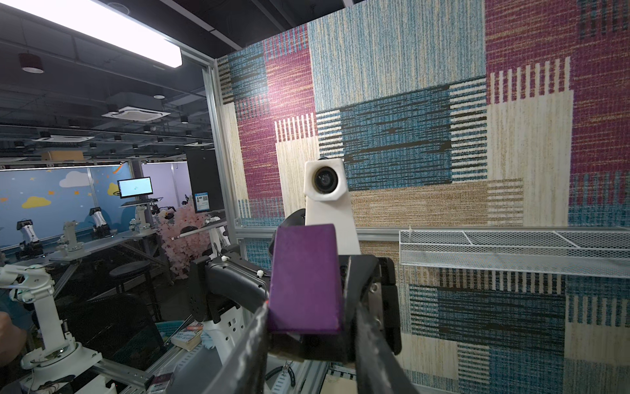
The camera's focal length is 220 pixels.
Is the spot at pixel column 207, row 294 farther from the camera than the wedge seen at column 305, row 283, or is it the other way around?
(A) the wedge seen at column 305, row 283 (B) the spot at pixel column 207, row 294
B
Estimate how far from the lens the spot at pixel column 502, row 89 is.
(A) 468 mm (B) 771 mm
A
Please report the distance between the lens and the spot at pixel column 411, row 71.
(A) 520 mm (B) 1008 mm
A
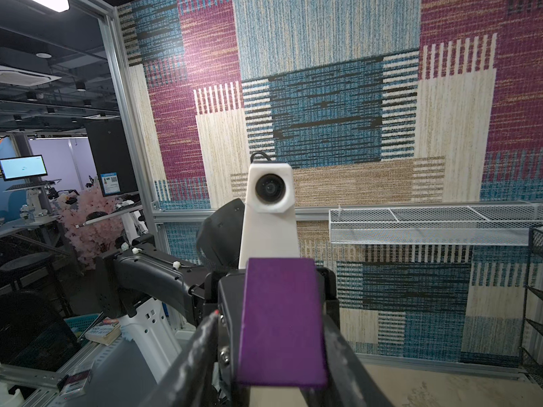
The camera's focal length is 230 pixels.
Is the wedge seen at column 280, row 317 farther from the camera than the spot at pixel column 52, row 352, or is it the other way around?
(A) the wedge seen at column 280, row 317 (B) the spot at pixel column 52, row 352
B
Estimate how far from the lens the spot at pixel column 351, row 86 is.
(A) 346 mm (B) 776 mm (C) 519 mm
C
Please report the distance between the lens and the spot at pixel column 310, row 223.
(A) 939 mm (B) 419 mm (C) 279 mm (D) 627 mm
D
